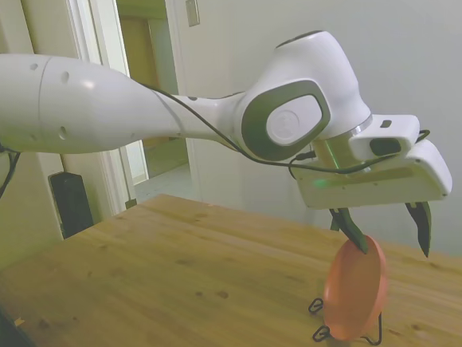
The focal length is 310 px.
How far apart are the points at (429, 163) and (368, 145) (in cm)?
6.7
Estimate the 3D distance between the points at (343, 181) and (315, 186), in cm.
4.7
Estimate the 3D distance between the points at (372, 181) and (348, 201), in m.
0.052
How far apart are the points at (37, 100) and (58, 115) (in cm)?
2.3
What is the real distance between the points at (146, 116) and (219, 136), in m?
0.122
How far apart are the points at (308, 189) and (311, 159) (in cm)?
4.9
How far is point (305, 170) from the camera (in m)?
0.483
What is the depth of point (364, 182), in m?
0.432
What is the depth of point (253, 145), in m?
0.373
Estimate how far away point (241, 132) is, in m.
0.376
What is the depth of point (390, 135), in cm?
37.1
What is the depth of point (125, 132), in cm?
36.4
